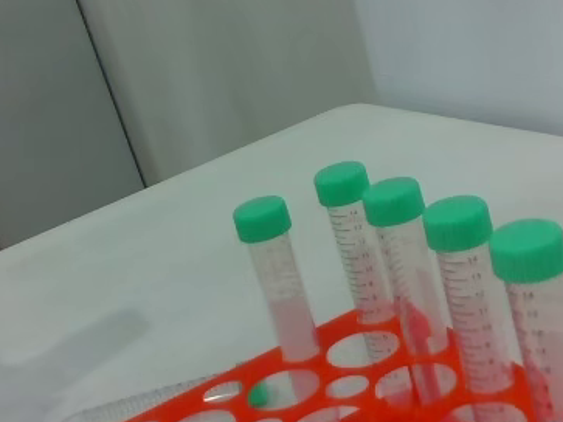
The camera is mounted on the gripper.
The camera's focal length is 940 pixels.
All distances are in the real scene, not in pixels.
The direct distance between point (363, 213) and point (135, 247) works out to 412 millimeters.
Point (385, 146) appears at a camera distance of 794 millimeters.
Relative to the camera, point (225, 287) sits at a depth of 619 millimeters.
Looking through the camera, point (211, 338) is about 559 millimeters away.
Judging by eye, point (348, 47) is 1125 millimeters from the camera.
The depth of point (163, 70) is 1656 millimeters.
